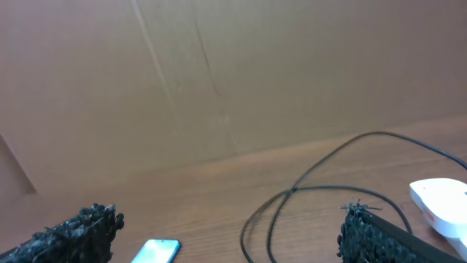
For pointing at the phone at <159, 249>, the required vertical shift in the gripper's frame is down.
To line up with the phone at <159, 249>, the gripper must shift left.
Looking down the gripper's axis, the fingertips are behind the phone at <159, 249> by 8.2 inches.
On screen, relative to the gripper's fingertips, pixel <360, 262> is lower.
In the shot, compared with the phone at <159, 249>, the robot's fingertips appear higher.
